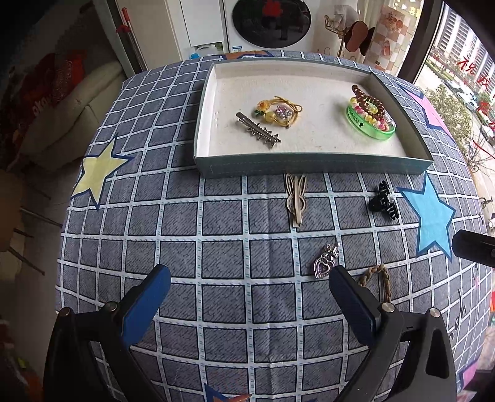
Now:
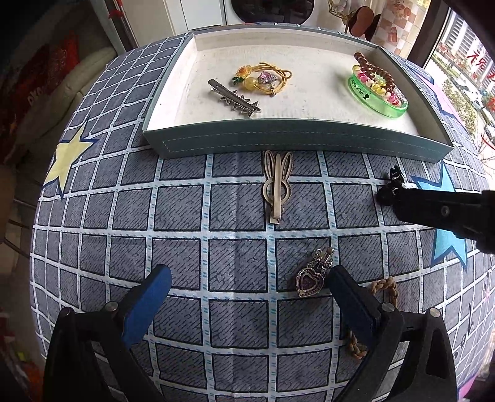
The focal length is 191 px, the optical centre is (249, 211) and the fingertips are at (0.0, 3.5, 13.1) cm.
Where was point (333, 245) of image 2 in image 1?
[338, 241]
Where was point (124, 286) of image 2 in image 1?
[175, 282]
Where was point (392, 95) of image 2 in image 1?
[382, 123]
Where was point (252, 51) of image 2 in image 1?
[266, 82]
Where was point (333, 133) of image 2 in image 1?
[336, 161]
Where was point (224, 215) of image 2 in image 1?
[259, 222]
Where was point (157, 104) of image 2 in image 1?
[199, 134]
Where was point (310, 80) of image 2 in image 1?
[315, 111]
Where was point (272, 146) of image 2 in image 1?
[290, 170]
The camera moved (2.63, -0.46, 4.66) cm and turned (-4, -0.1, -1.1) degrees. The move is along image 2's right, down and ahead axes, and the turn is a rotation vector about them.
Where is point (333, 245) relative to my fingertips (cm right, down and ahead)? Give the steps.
In image 1: (338, 241)
Lens distortion: too large to triangulate
Depth by eye ≈ 11.8 cm
Right of the camera ≈ 5.6 cm
Down from the camera ≈ 2.3 cm
Offset = (right, down, depth) − fingertips = (5.6, 2.3, 11.8) − (0.0, 3.5, 13.1) = (5.6, -1.2, -1.3) cm
Would closing now pinch that exact spot? no
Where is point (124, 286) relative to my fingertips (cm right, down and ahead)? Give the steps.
In image 1: (175, 282)
Lens distortion: too large to triangulate
Depth by eye ≈ 11.4 cm
Right of the camera ≈ -9.5 cm
Down from the camera ≈ 5.7 cm
Offset = (right, down, depth) − fingertips = (-9.5, 5.7, 11.4) − (0.0, 3.5, 13.1) = (-9.5, 2.2, -1.7) cm
Would closing now pinch that exact spot? no
